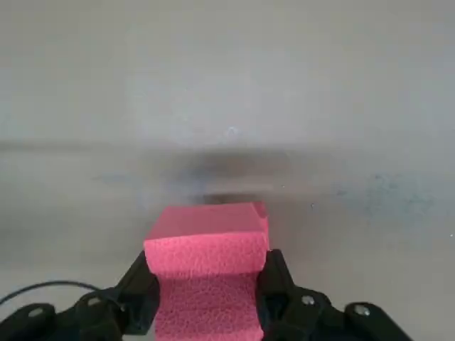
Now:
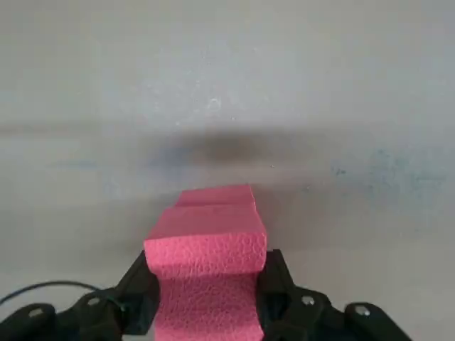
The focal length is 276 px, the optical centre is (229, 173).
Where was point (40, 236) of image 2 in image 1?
[70, 241]
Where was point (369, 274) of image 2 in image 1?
[366, 286]
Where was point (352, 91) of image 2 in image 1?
[351, 122]
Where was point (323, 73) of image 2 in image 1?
[327, 105]
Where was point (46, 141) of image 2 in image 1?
[83, 156]
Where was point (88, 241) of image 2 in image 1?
[113, 247]
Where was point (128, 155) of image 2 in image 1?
[153, 171]
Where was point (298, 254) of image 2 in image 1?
[302, 265]
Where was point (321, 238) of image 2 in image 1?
[323, 251]
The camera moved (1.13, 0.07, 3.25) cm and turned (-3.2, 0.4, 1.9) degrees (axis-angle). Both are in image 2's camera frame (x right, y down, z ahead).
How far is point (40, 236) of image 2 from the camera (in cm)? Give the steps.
In image 1: (70, 241)
Lens distortion: small
With the camera's turn undone = (70, 241) rotated by (3.2, -0.4, -1.9) degrees = (72, 230)
Shift in x = 72 - 40 = 32 px
Pixels from centre = 72 - 229 = -157 px
Depth = (focal length * move right - pixels from centre * move ahead) / shift = (276 * 1.13 - (-157) * 3.25) / 32 = (311.88 - (-510.25)) / 32 = 822.13 / 32 = 25.7 cm
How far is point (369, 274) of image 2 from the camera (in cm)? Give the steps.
In image 1: (366, 286)
Lens distortion: small
With the camera's turn undone = (366, 286) rotated by (3.2, -0.4, -1.9) degrees = (364, 264)
Shift in y = 264 - 274 = -10 px
Pixels from centre = 264 - 173 = 91 px
Depth = (focal length * move down - pixels from centre * move ahead) / shift = (276 * 0.07 - 91 * 3.25) / (-10) = (19.32 - 295.75) / (-10) = -276.43 / (-10) = 27.6 cm
